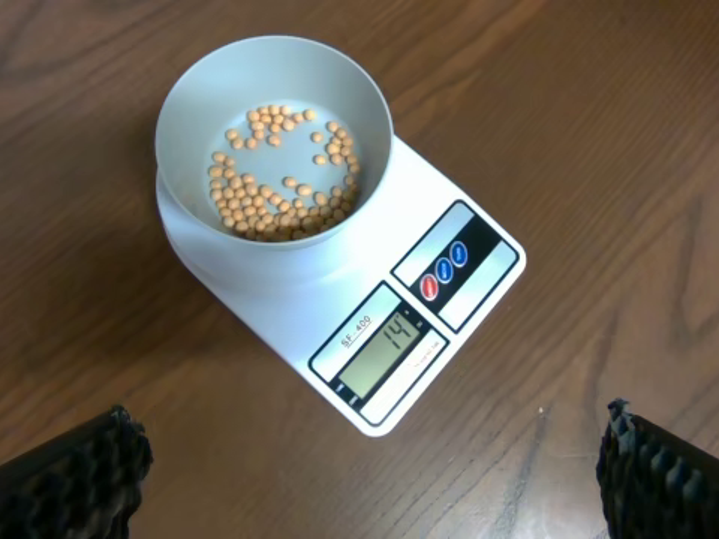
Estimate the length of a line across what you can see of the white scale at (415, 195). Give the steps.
Real size ≈ 15.1 cm
Edge pixels: (252, 329), (415, 153)
Apparent size = √((415 - 252)² + (329 - 153)²) = 240 px
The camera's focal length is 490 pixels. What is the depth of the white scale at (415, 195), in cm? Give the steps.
Depth = focal length · real size / apparent size = 490 · 15.1 / 240 = 30.8 cm
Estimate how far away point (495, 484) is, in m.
0.29
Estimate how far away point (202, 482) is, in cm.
27.7
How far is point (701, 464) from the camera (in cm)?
7.2
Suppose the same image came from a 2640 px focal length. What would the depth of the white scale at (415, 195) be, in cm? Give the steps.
Depth = focal length · real size / apparent size = 2640 · 15.1 / 240 = 166.1 cm
